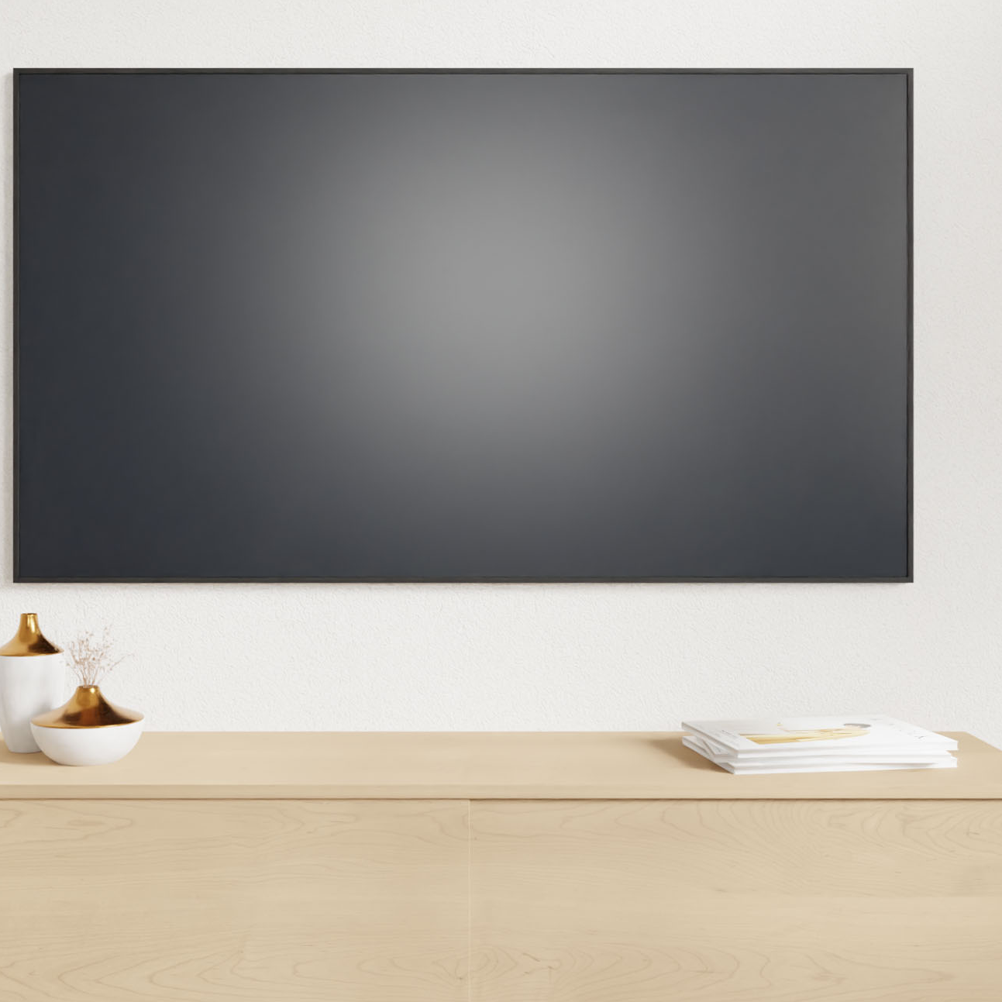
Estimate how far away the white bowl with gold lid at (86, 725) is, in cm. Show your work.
Edge pixels: (31, 726), (142, 726)
Real size ≈ 16.9 cm
Size in pixels = 142 - 31 = 111 px
Focal length ≈ 1160 px
Depth = focal length * real size / size in pixels = 1160 * 16.9 / 111 = 176.6 cm
